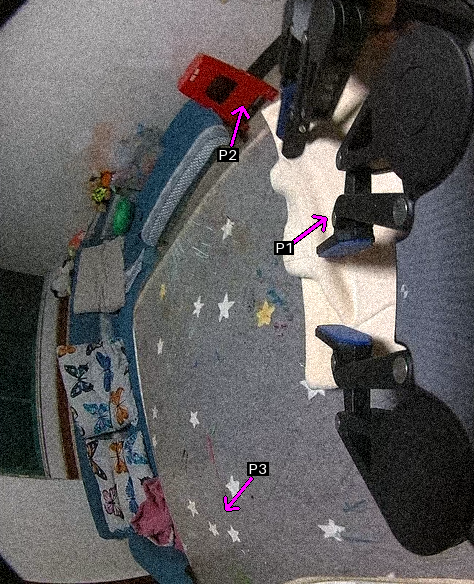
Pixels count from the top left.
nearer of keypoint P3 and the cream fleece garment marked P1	The cream fleece garment marked P1.
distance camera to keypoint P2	131.9 centimetres.
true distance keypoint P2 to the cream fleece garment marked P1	153.3 centimetres.
